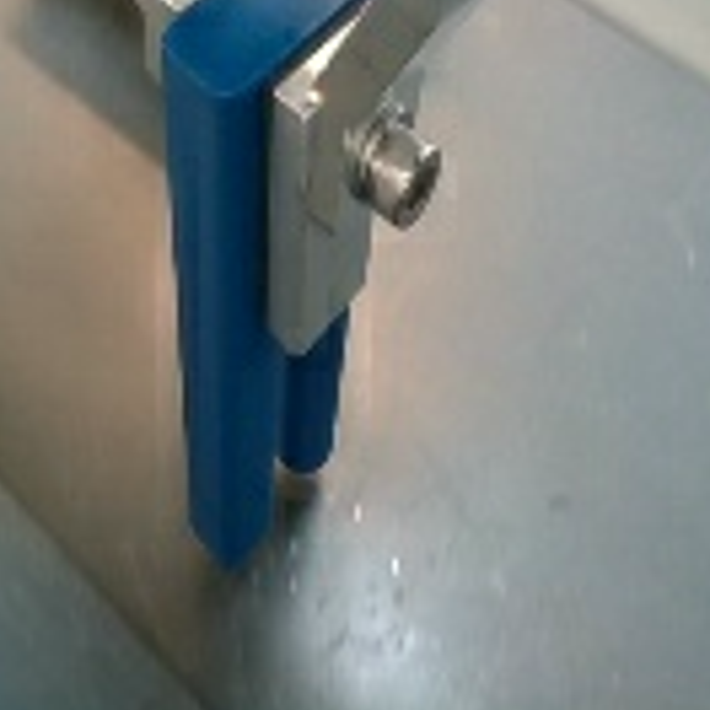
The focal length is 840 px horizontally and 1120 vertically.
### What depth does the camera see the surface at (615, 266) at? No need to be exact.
0.26 m

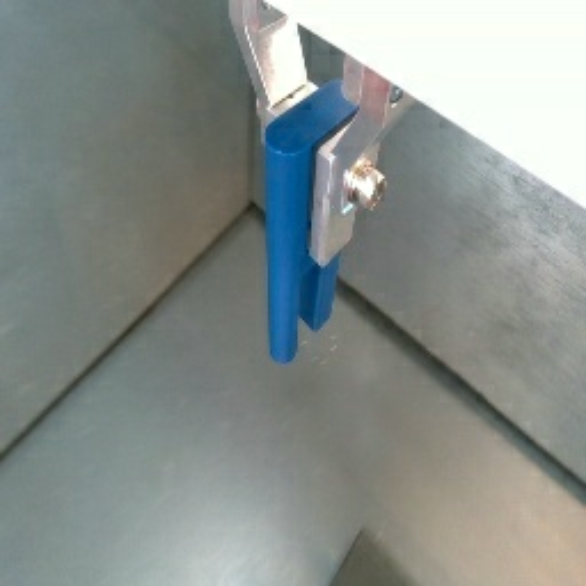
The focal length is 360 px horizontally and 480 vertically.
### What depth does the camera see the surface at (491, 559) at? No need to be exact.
0.22 m

